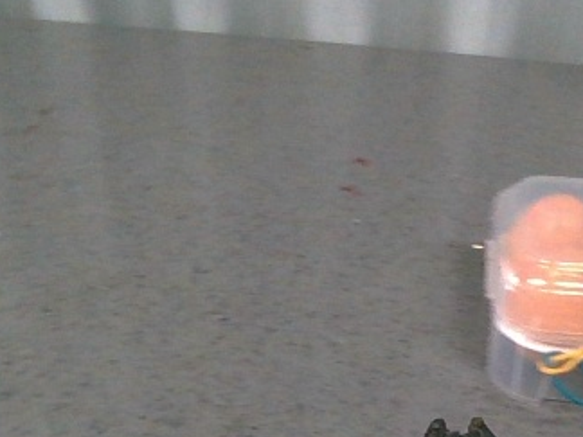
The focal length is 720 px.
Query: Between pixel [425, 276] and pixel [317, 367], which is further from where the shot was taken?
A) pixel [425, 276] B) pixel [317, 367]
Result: A) pixel [425, 276]
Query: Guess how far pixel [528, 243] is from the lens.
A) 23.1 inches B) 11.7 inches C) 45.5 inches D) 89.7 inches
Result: B) 11.7 inches
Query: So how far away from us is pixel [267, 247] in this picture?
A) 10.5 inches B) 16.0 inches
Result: B) 16.0 inches
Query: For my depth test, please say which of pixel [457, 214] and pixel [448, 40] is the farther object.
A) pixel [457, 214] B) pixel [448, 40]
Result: B) pixel [448, 40]
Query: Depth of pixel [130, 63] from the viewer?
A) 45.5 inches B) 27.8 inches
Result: B) 27.8 inches
